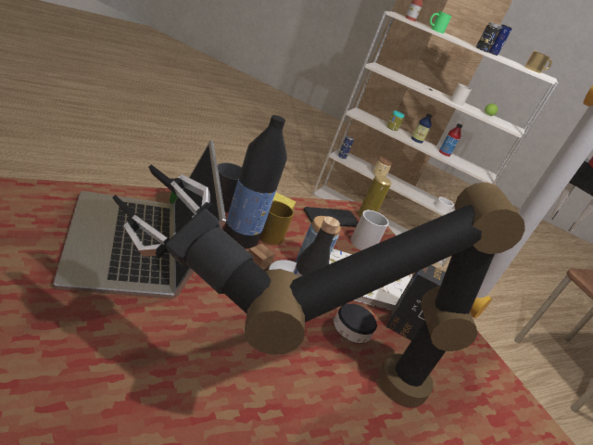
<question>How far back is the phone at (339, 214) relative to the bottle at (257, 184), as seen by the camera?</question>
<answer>Around 0.362 m, I think.</answer>
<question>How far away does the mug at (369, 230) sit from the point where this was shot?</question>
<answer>The mug at (369, 230) sits about 1.203 m away.</answer>
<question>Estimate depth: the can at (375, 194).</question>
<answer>The camera is 1.336 m from the can at (375, 194).</answer>
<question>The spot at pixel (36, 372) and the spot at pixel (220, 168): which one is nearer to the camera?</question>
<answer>The spot at pixel (36, 372).</answer>
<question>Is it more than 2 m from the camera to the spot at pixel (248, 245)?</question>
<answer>No</answer>
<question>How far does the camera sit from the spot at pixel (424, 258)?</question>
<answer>The depth is 0.624 m.</answer>
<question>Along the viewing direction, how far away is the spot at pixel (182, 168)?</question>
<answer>Depth: 2.646 m.</answer>
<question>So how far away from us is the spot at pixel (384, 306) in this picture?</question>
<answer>It's 1.054 m away.</answer>
